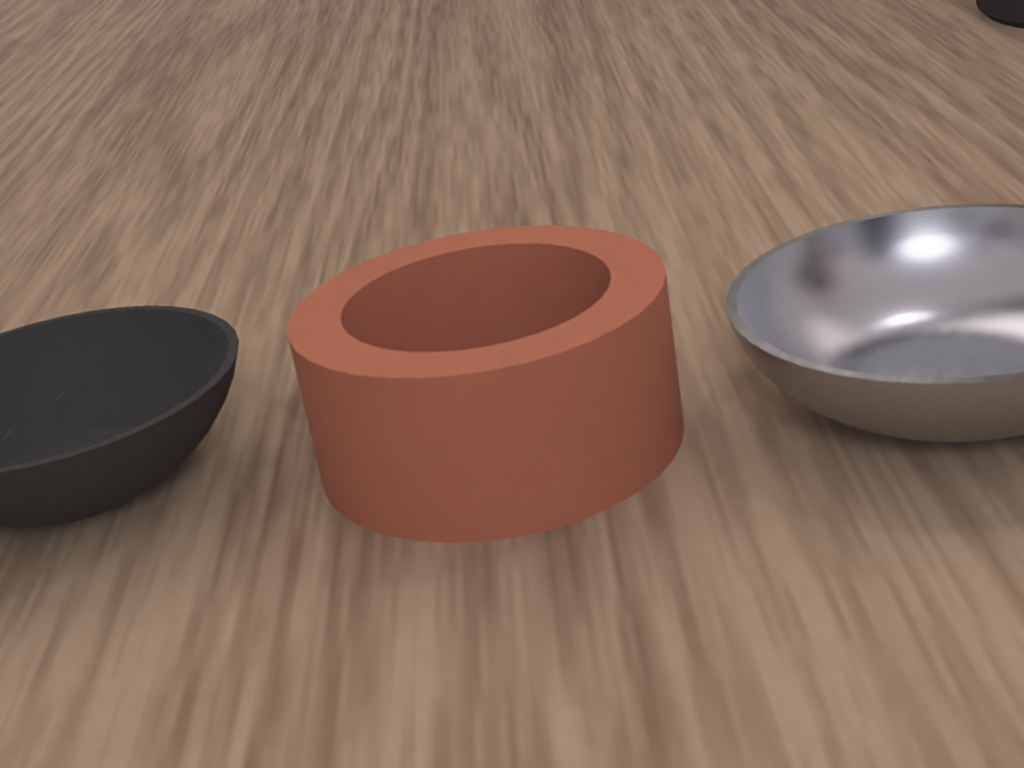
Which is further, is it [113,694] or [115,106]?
[115,106]

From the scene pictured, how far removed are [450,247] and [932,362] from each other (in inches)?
5.74

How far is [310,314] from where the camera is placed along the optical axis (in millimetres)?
427

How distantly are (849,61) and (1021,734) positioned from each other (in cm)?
52.5

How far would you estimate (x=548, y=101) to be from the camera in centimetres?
78.3

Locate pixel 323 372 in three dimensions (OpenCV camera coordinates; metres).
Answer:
(-0.049, -0.003, 0.393)

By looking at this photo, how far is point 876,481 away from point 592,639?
9.4 cm

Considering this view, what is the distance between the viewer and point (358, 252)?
61.5 cm

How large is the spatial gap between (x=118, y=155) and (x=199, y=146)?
1.83 inches

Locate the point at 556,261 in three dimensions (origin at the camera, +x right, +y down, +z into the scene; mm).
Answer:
(13, -36, 450)

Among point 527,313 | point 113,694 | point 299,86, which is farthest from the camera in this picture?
point 299,86

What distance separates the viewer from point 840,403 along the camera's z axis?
383 mm

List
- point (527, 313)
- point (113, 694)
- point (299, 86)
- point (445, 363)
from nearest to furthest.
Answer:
point (113, 694) < point (445, 363) < point (527, 313) < point (299, 86)

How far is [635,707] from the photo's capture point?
1.060 ft

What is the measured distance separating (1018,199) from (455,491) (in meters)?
0.277

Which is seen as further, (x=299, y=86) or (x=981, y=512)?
(x=299, y=86)

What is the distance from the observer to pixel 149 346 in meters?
0.493

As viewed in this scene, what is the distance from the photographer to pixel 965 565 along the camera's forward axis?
35.2 cm

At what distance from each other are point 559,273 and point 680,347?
5.6cm

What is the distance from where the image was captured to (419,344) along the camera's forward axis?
1.516 feet

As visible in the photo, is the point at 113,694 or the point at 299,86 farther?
the point at 299,86

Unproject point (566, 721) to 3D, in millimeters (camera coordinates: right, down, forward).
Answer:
(12, 72, 322)

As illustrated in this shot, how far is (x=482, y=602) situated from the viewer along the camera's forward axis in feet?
1.210
